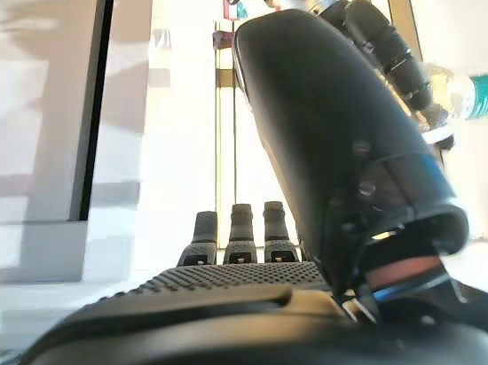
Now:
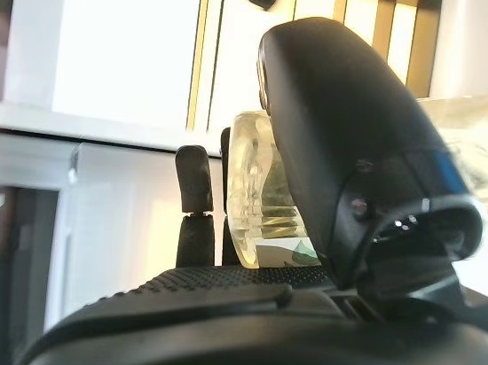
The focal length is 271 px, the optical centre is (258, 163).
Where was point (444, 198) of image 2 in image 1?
on the gripper
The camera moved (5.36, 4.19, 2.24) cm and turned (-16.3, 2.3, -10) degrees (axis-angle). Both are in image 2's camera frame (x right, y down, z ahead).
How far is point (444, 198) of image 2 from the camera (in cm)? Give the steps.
Same point in image 1: it moves with the camera, so can't triangulate
Depth by eye ≈ 4.7 cm
